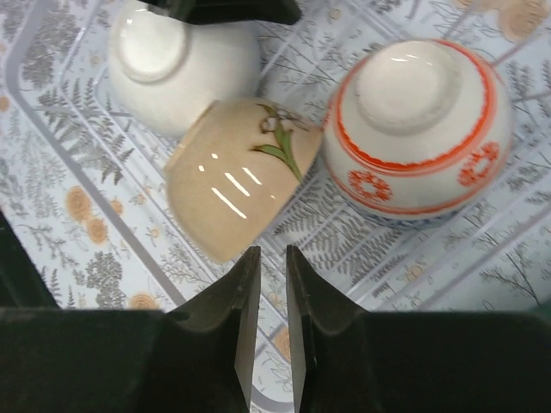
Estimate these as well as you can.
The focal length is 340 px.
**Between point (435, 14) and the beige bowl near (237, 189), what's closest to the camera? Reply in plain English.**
The beige bowl near (237, 189), I think.

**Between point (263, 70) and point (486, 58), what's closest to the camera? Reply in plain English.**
Point (486, 58), I think.

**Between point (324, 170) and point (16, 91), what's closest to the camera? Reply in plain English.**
Point (324, 170), I think.

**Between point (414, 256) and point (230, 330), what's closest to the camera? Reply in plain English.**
Point (230, 330), I think.

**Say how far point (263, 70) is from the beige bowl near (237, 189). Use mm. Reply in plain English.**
Looks like 158 mm.

